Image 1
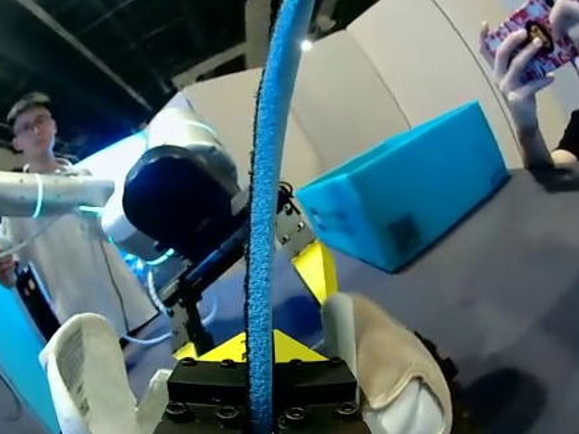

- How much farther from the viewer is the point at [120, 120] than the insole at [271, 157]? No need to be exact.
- The offset in depth of the point at [120, 120] relative to the insole at [271, 157] is 4782 mm.
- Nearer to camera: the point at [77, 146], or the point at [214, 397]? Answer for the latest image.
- In the comparison between the point at [77, 146] and the point at [214, 397], the closer to the camera is the point at [214, 397].
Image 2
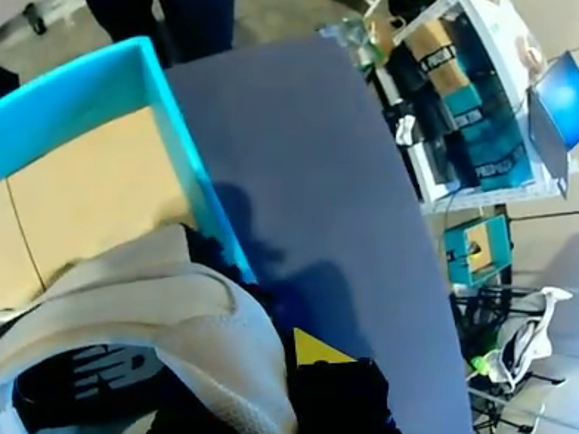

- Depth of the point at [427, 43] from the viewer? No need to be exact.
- The estimated depth of the point at [427, 43] from the camera is 976 mm.
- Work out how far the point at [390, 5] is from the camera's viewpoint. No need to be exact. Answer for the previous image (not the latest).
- The distance between the camera and the point at [390, 5] comes out to 1627 mm.
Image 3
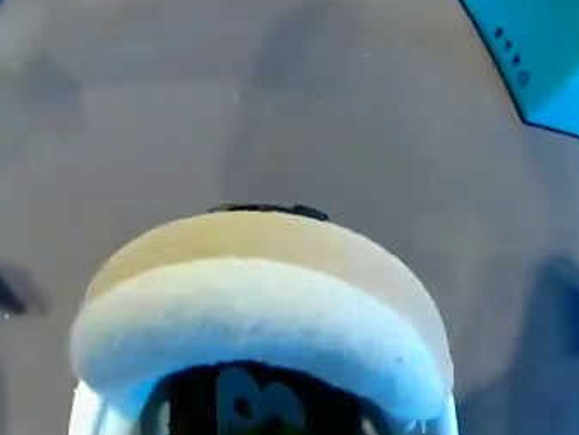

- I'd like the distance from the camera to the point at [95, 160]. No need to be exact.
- The z-distance from the camera to the point at [95, 160] is 160 mm.
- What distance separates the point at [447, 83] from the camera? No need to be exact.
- The depth at the point at [447, 83] is 194 mm.
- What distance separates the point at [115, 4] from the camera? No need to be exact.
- In this image, the depth of the point at [115, 4] is roughly 203 mm.
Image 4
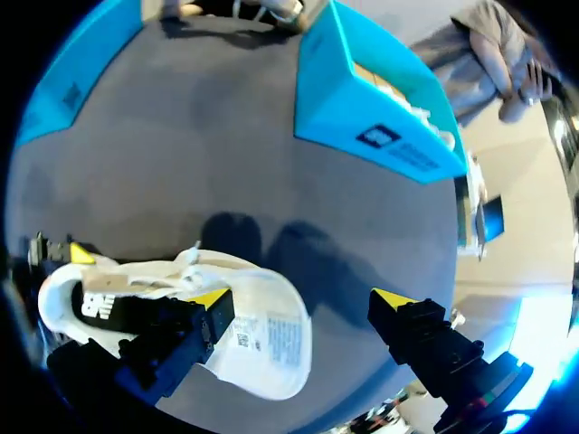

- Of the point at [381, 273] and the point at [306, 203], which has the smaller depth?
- Of the point at [381, 273] and the point at [306, 203], the one in front from the camera's view is the point at [306, 203].
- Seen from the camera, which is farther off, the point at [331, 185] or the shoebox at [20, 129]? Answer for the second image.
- Out of the point at [331, 185] and the shoebox at [20, 129], the one further from the camera is the point at [331, 185].
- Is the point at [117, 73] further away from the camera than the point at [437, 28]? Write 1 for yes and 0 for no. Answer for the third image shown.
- 0
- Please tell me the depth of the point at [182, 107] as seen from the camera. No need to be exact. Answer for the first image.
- The z-distance from the camera to the point at [182, 107] is 1743 mm.
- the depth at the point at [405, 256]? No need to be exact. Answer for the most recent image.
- The depth of the point at [405, 256] is 364 mm.
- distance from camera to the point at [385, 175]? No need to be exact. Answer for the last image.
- In camera coordinates, the point at [385, 175] has a depth of 348 mm.
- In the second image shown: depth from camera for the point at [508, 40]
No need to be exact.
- The camera sees the point at [508, 40] at a depth of 793 mm.
